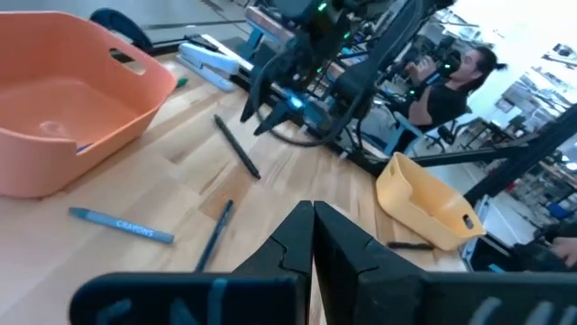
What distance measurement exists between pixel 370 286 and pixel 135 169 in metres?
0.32

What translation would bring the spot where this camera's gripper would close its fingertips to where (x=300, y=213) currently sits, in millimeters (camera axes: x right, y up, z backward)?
(-7, 4, 19)

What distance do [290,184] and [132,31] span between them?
14.54 inches

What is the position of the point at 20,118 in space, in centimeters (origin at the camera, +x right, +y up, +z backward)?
(-26.4, 4.5, -28.2)

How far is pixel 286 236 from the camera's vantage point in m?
0.07

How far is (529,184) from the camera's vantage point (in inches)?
185.71

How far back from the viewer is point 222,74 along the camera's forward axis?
0.58m

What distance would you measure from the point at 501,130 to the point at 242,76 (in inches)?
186.60

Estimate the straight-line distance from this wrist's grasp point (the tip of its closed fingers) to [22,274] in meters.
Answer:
0.22

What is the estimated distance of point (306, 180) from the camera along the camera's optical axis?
49.4 cm

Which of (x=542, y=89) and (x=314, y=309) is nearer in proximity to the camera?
(x=314, y=309)

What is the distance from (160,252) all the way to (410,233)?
1.499ft

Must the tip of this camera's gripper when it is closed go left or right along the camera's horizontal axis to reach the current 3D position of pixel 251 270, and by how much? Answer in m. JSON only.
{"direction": "left", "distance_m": 0.018}

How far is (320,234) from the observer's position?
8.6cm

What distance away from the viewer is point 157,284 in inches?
1.32

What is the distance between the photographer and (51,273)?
207 mm

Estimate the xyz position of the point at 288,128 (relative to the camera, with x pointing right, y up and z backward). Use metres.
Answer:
(-0.005, 0.076, -0.610)

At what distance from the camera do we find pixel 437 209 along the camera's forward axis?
637 mm

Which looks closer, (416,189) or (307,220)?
(307,220)

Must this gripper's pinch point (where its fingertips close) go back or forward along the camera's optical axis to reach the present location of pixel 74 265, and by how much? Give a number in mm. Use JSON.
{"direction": "forward", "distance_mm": 108}

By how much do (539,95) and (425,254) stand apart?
15.466 feet

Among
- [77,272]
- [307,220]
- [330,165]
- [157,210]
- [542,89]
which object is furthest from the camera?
[542,89]

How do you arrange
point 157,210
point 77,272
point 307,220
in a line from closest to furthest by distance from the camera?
point 307,220 < point 77,272 < point 157,210

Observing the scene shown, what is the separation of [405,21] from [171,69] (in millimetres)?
400

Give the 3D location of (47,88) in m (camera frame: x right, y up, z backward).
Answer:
(-0.276, 0.086, -0.328)

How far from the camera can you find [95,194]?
0.27 m
